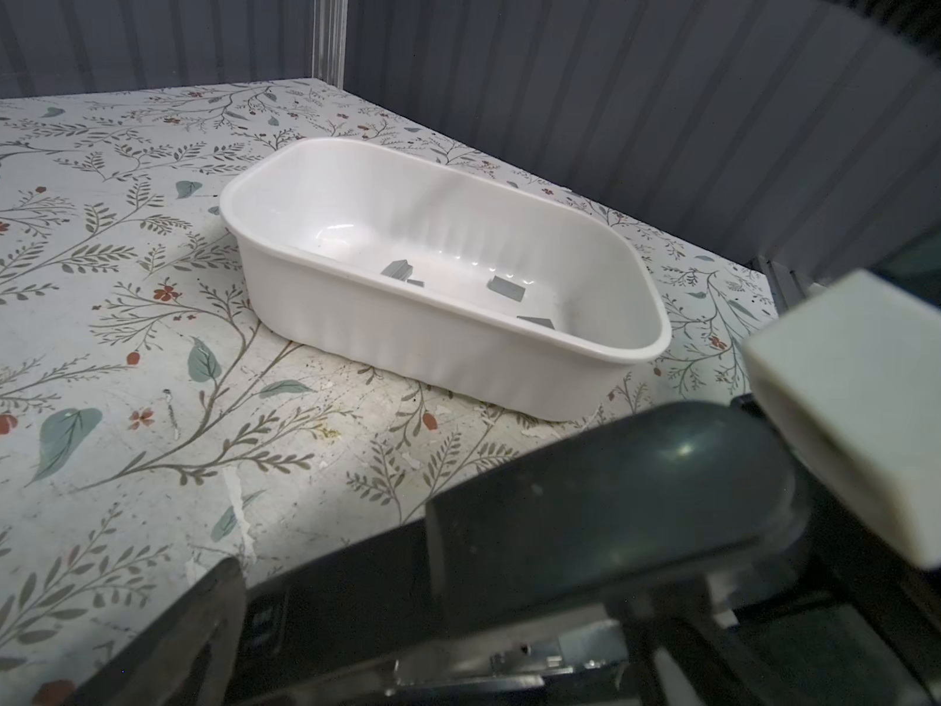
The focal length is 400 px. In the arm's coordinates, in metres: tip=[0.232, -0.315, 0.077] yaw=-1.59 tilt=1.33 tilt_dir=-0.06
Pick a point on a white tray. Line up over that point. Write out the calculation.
White tray: at (339, 207)
Going straight down, the gripper lands at: (389, 665)
Offset right in the image ≈ -0.064 m
Offset up in the image ≈ 0.265 m
Image right, in the arm's axes = (cos(yaw), sin(yaw)) = (cos(-1.59), sin(-1.59)) = (-0.019, -1.000)
Image up, in the arm's axes = (-sin(yaw), cos(yaw)) = (1.000, -0.019)
Move = offset right × image right + offset up × image up = -0.064 × (-0.019, -1.000) + 0.265 × (1.000, -0.019) = (0.266, 0.059) m
New position = tip + move = (0.232, -0.315) + (0.266, 0.059) = (0.498, -0.256) m
Distance to move = √(0.266² + 0.059²) = 0.272 m
Lined up before moving (within 0.02 m)? 0.272 ≥ 0.02, so no
